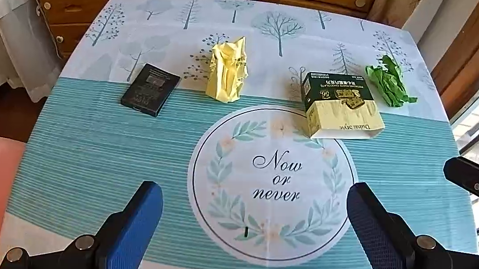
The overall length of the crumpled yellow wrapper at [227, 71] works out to eight centimetres.
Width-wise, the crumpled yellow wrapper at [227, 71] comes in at five centimetres.
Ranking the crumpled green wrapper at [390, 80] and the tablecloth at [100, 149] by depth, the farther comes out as the crumpled green wrapper.
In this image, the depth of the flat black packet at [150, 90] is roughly thirty-seven centimetres.
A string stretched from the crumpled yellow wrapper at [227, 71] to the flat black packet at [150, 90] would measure twelve centimetres.
